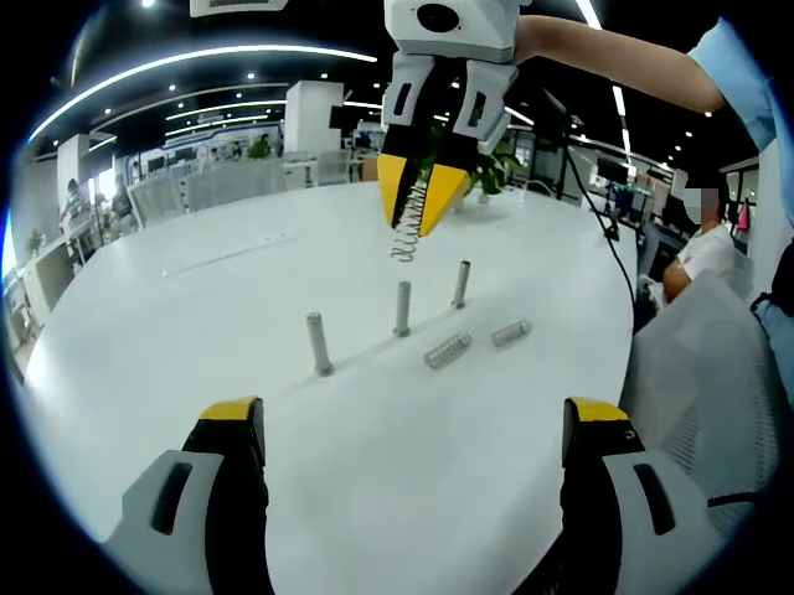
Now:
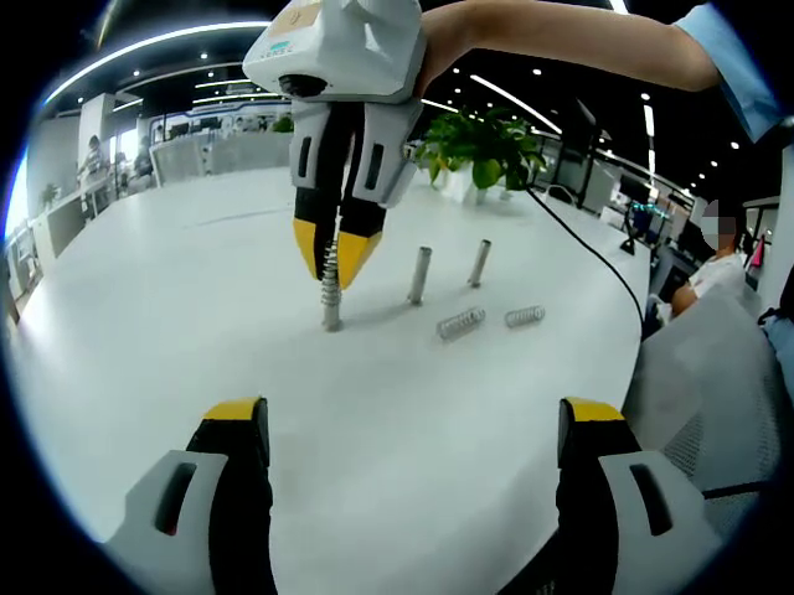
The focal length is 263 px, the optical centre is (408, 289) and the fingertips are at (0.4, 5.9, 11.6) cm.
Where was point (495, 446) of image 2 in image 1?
[493, 470]
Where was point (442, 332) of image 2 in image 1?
[430, 362]
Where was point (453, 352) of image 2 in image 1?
[442, 380]
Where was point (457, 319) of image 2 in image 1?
[443, 348]
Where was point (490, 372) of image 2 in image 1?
[481, 396]
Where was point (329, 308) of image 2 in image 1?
[318, 352]
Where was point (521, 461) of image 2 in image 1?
[520, 481]
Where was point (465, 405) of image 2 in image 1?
[459, 434]
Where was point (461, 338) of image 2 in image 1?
[449, 365]
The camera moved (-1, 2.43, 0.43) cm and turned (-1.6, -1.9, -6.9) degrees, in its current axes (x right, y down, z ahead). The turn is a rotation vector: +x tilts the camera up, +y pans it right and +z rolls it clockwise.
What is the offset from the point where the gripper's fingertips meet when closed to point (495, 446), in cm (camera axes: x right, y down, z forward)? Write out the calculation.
Same point in image 1: (493, 470)
Lens distortion: too large to triangulate
Depth ≈ 14.0 cm
Right of the camera ≈ 5.6 cm
Down from the camera ≈ 10.1 cm
From the fingertips = (right, down, depth) − fingertips = (5.6, 10.1, 14.0) − (0.4, 5.9, 11.6) = (5.2, 4.2, 2.4) cm
If I closed now, would that point be between the fingertips? no
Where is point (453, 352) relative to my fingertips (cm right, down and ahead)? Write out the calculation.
Same point in image 1: (442, 380)
Lens distortion: too large to triangulate
Depth ≈ 21.2 cm
Right of the camera ≈ 3.8 cm
Down from the camera ≈ 5.2 cm
From the fingertips = (right, down, depth) − fingertips = (3.8, 5.2, 21.2) − (0.4, 5.9, 11.6) = (3.4, -0.7, 9.6) cm
If I closed now, would that point be between the fingertips? no
